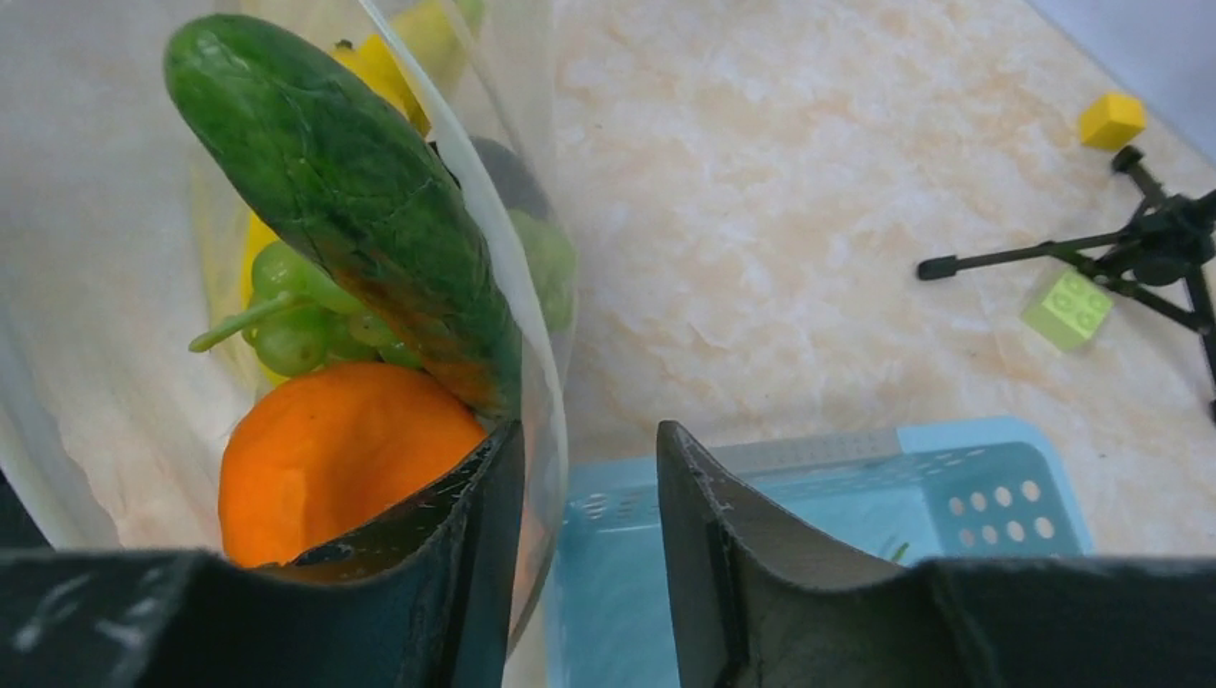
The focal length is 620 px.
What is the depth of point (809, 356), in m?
0.349
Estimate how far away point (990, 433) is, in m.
0.246
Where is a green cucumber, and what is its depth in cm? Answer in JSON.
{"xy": [327, 161], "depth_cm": 9.4}
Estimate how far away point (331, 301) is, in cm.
16.4
